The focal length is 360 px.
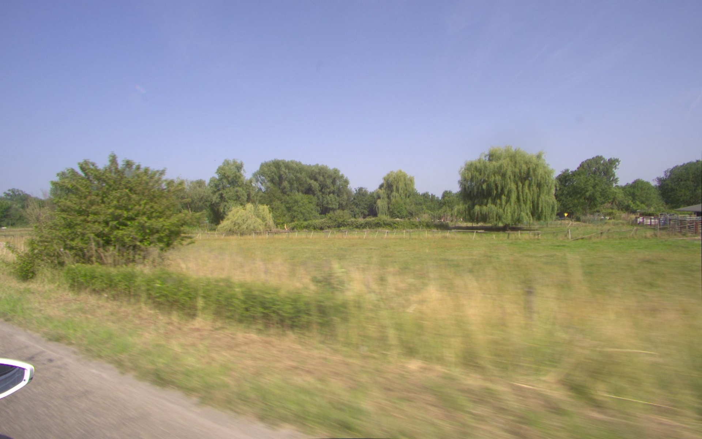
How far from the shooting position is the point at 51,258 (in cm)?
1079

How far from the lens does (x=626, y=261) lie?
22389 millimetres

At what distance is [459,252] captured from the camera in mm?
31113

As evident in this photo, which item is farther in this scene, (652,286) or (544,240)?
(544,240)

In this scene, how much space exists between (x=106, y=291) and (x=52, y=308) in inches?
63.0

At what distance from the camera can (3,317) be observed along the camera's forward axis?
6102mm

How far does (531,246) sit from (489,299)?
94.5 ft

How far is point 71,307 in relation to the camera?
6.83m

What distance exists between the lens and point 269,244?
4490cm

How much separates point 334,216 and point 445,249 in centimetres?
4292

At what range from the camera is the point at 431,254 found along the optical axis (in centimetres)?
2893

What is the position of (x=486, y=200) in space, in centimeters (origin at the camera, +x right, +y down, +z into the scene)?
(2147, -394, 5715)

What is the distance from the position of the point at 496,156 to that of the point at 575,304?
5198 cm

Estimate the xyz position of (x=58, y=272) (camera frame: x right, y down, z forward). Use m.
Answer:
(-8.06, 1.22, 9.87)

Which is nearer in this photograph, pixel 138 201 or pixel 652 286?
pixel 138 201

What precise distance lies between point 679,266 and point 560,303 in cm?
1387

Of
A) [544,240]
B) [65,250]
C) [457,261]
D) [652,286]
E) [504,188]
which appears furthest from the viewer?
[504,188]

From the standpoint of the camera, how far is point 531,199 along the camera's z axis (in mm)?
54427

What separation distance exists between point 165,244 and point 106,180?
8.07 feet

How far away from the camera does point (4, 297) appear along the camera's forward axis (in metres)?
7.12

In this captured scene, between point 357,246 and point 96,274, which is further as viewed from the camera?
point 357,246

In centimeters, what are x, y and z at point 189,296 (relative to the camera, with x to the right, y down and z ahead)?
(-300, 125, 666)

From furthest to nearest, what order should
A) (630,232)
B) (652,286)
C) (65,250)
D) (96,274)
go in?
(630,232), (652,286), (65,250), (96,274)
